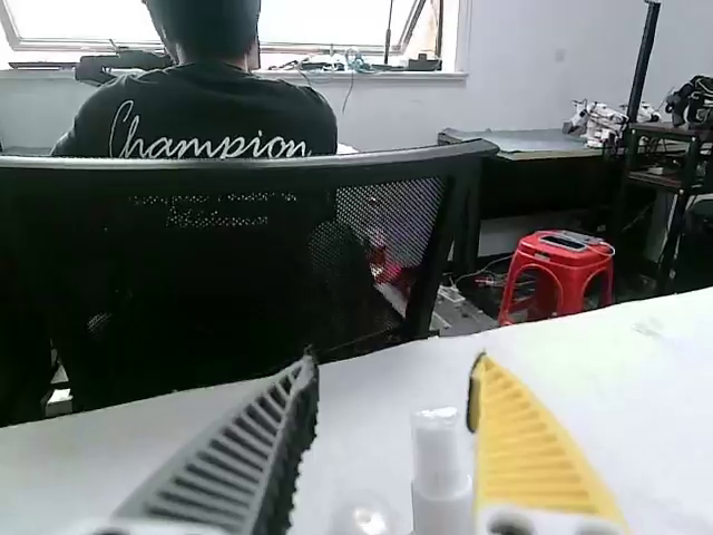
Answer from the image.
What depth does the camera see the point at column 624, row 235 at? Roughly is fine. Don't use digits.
two hundred twenty centimetres
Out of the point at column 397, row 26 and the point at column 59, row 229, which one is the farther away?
the point at column 397, row 26
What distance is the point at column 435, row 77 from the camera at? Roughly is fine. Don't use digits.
two hundred fourteen centimetres
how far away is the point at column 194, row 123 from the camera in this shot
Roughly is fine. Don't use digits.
seventy-two centimetres
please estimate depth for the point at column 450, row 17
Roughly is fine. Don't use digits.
two hundred thirteen centimetres
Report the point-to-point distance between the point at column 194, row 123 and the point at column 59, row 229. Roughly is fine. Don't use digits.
thirty-one centimetres
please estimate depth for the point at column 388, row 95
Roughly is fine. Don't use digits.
two hundred ten centimetres
